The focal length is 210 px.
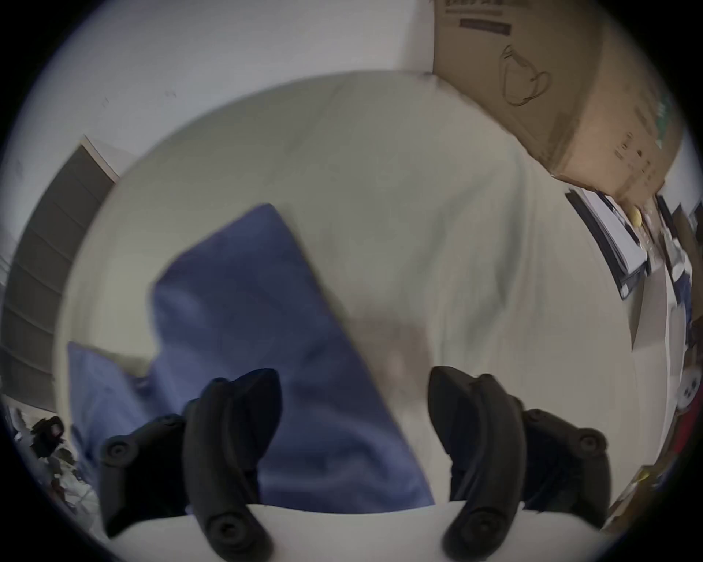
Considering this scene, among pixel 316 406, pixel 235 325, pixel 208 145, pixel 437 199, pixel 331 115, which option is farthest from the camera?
pixel 208 145

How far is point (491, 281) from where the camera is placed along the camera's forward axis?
0.129m

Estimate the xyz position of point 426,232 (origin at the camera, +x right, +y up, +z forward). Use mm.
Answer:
(57, 38, 150)

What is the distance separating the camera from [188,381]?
0.112 meters

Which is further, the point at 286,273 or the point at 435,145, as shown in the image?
the point at 435,145

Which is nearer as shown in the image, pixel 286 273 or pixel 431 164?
pixel 286 273

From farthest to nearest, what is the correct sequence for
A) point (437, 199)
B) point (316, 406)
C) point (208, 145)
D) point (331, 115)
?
point (208, 145), point (331, 115), point (437, 199), point (316, 406)

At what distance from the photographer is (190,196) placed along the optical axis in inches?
8.40

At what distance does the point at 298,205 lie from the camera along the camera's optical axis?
174 millimetres

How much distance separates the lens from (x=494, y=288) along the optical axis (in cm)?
12.7

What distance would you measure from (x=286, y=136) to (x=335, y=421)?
0.327 metres

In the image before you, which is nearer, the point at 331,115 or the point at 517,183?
the point at 517,183

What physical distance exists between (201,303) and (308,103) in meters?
0.397

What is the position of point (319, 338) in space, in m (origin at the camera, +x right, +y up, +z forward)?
(-0.019, -0.035, 0.123)

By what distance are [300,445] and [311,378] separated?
4.4 cm

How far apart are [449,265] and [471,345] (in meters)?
0.057

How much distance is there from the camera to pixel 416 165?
186mm

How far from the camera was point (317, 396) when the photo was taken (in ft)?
0.354

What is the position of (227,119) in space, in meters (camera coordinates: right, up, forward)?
(-0.304, 0.398, 0.348)

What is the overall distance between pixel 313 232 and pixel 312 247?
0.014m

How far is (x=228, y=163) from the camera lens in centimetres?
23.2

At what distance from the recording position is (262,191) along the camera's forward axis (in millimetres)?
191

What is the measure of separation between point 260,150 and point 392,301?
263mm
